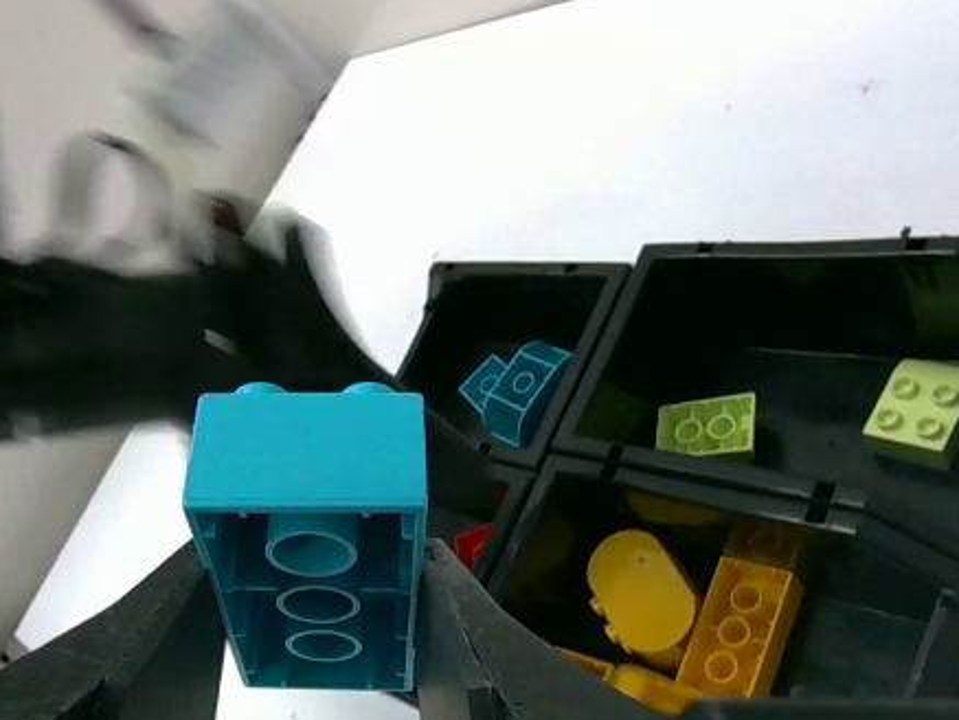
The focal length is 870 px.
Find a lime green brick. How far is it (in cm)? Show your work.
Location: (920, 420)
Opposite edges: (911, 459), (937, 362)
Apparent size = √((937 − 911)² + (459 − 362)²) = 100 px
Physical size ≈ 4.4 cm
Depth = focal length × physical size / apparent size = 870 × 4.4 / 100 = 38.3 cm
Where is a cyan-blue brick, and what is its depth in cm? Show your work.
Location: (306, 484)
Opposite edges: (194, 537), (424, 537)
Apparent size = 424 − 194 = 230 px
Physical size ≈ 3.1 cm
Depth = focal length × physical size / apparent size = 870 × 3.1 / 230 = 11.7 cm
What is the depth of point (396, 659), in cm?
15.2
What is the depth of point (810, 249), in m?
0.369
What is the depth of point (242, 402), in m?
0.121
